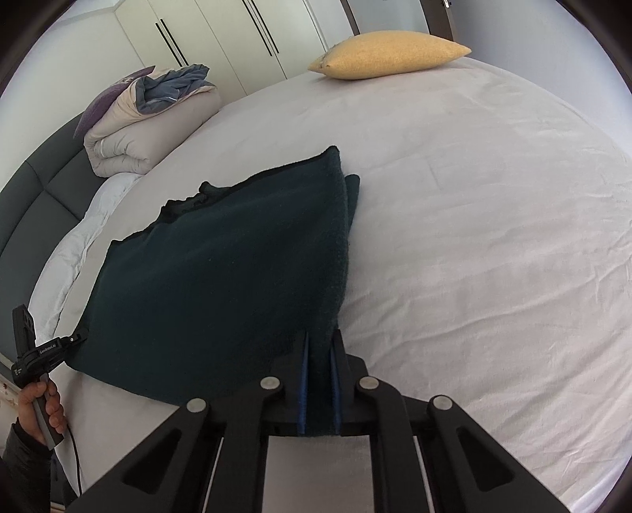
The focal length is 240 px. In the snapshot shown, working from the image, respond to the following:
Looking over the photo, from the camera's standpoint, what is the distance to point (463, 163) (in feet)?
0.645

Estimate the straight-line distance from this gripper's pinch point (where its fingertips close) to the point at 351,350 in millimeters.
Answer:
24

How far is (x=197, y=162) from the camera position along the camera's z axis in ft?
1.672

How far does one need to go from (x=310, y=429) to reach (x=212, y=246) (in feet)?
0.568

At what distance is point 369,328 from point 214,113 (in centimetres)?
145.9

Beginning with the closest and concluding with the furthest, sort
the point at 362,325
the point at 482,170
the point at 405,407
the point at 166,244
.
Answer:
the point at 405,407, the point at 362,325, the point at 482,170, the point at 166,244

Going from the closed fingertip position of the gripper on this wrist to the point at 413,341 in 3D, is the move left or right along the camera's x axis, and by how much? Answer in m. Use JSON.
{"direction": "right", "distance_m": 0.055}

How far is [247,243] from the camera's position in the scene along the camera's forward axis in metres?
0.196

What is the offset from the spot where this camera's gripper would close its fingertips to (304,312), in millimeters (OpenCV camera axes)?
(-8, -13, 18)

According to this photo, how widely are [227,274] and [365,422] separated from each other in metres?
0.154

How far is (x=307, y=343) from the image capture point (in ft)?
0.356

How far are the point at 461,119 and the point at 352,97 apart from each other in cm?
26.6

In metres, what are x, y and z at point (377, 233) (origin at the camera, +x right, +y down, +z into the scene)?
(0.048, -0.031, 0.181)

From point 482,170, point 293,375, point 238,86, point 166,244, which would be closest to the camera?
point 293,375

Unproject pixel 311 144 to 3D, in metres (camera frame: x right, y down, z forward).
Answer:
(-0.006, -0.187, 0.318)

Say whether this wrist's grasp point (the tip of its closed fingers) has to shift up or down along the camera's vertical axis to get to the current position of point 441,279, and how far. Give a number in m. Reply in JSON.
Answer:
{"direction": "up", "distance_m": 0.032}

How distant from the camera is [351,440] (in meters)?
0.109

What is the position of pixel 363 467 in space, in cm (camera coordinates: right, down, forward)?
(2.6, 10.4, 9.7)

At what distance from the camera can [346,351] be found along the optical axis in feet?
0.459

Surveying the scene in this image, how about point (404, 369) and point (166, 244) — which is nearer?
point (404, 369)

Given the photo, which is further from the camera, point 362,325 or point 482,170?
point 482,170

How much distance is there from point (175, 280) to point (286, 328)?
0.131 metres

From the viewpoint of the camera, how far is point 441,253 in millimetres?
151

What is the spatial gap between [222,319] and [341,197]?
5.28 inches

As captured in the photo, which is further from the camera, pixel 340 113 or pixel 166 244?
pixel 340 113

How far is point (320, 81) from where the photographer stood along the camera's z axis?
2.169 feet

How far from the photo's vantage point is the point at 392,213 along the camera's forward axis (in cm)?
18.7
